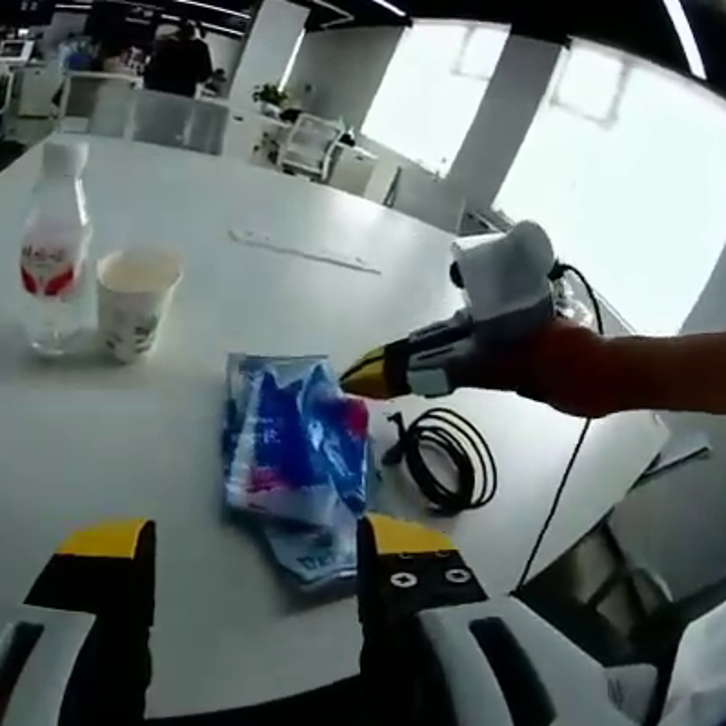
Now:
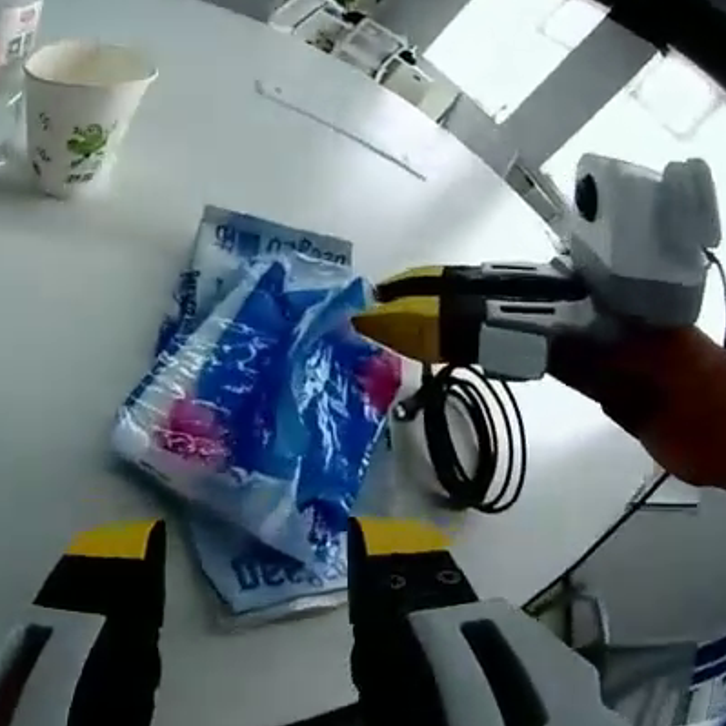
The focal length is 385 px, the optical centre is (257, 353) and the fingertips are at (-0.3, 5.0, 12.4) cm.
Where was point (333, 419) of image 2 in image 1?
[336, 451]
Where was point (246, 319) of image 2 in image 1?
[265, 413]
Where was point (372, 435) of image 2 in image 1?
[362, 454]
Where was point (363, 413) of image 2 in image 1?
[352, 443]
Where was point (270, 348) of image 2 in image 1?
[284, 424]
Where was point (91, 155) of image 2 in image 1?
[149, 333]
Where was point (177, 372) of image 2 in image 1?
[242, 456]
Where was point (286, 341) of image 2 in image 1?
[293, 416]
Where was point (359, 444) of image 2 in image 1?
[357, 462]
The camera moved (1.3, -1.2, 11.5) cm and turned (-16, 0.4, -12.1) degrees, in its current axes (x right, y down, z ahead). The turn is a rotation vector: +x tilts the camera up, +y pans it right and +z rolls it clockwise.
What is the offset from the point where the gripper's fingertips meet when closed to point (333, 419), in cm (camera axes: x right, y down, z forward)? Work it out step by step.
In image 1: (336, 451)
Lens distortion: too large to triangulate
Depth by eye ≈ 17.3 cm
Right of the camera ≈ 3.5 cm
Down from the camera ≈ 3.1 cm
Offset = (right, down, depth) - fingertips = (3.5, 3.1, 17.3) - (-0.3, 5.0, 12.4) = (3.8, -1.9, 4.9) cm
Between the fingers? no
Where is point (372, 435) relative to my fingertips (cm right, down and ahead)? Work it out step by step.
In image 1: (362, 454)
Lens distortion: too large to triangulate
Depth by eye ≈ 18.2 cm
Right of the camera ≈ 5.7 cm
Down from the camera ≈ 4.1 cm
Offset = (right, down, depth) - fingertips = (5.7, 4.1, 18.2) - (-0.3, 5.0, 12.4) = (6.0, -0.9, 5.8) cm
Between the fingers? no
